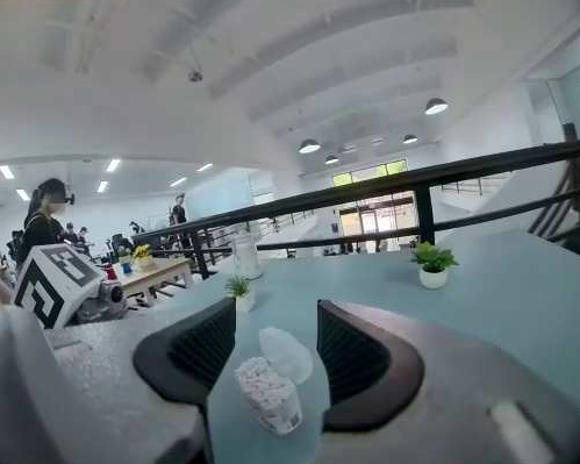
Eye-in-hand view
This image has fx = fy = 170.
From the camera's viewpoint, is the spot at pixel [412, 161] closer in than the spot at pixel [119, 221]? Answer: No
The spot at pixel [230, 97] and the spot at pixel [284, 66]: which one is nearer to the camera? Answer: The spot at pixel [284, 66]
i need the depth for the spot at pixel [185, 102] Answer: 2.61 metres
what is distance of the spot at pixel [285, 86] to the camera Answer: 3.20 metres
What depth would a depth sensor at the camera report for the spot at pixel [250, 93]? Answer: 3.21 metres
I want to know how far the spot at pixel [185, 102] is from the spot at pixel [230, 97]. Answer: 1.05 metres
